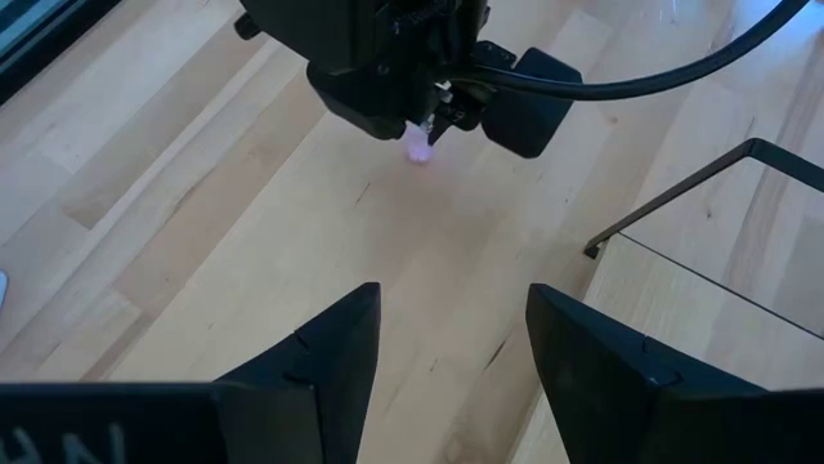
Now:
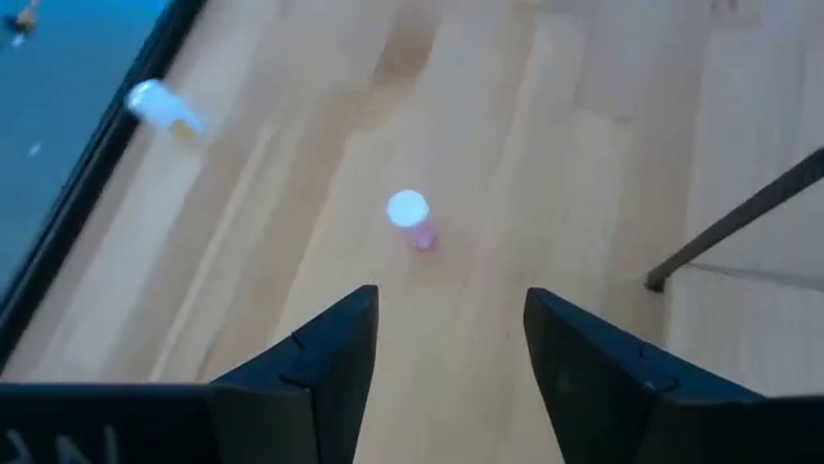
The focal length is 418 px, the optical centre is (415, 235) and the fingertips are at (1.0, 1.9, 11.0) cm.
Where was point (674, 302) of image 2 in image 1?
[601, 262]
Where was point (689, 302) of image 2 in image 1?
[611, 266]
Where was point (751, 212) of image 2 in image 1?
[675, 193]
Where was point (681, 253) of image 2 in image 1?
[617, 224]
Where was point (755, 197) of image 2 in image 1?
[686, 179]
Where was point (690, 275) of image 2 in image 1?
[619, 247]
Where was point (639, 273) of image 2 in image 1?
[582, 239]
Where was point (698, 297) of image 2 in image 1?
[619, 266]
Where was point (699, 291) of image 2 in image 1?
[621, 262]
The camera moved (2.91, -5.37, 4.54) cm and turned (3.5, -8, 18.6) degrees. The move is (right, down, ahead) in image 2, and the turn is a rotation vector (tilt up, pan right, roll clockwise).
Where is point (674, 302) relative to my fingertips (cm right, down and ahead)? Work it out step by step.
In image 1: (601, 262)
Lens distortion: small
Corrected for the turn = (601, 262) rotated by (-3.5, 8, -18.6) degrees = (678, 215)
Disparity in y = 215 - 302 = -87 px
Pixels from centre = 215 - 235 = -20 px
Depth = (focal length · move down - pixels from centre · move ahead) / disparity = (418 · (-5.37) - (-20) · 4.54) / (-87) = (-2244.66 - (-90.8)) / (-87) = -2153.86 / (-87) = 24.8 cm
Right of the camera = (x - centre x) · depth / focal length = (674 - 415) · 24.8 / 418 = 15.4 cm
Down from the camera = (y - centre y) · depth / focal length = (302 - 235) · 24.8 / 418 = 4.0 cm
From the fingertips = (right, down, depth) - fingertips = (15.4, 4.0, 24.8) - (1.0, 1.9, 11.0) = (14.4, 2.1, 13.8) cm
Between the fingers? no
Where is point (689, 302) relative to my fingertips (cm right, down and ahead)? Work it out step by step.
In image 1: (611, 266)
Lens distortion: small
Corrected for the turn = (611, 266) rotated by (-3.5, 8, -18.6) degrees = (691, 215)
Disparity in y = 215 - 302 = -87 px
Pixels from centre = 215 - 235 = -20 px
Depth = (focal length · move down - pixels from centre · move ahead) / disparity = (418 · (-5.37) - (-20) · 4.54) / (-87) = (-2244.66 - (-90.8)) / (-87) = -2153.86 / (-87) = 24.8 cm
Right of the camera ≈ 16.5 cm
Down from the camera ≈ 4.0 cm
From the fingertips = (right, down, depth) - fingertips = (16.5, 4.0, 24.8) - (1.0, 1.9, 11.0) = (15.5, 2.1, 13.8) cm
Between the fingers? no
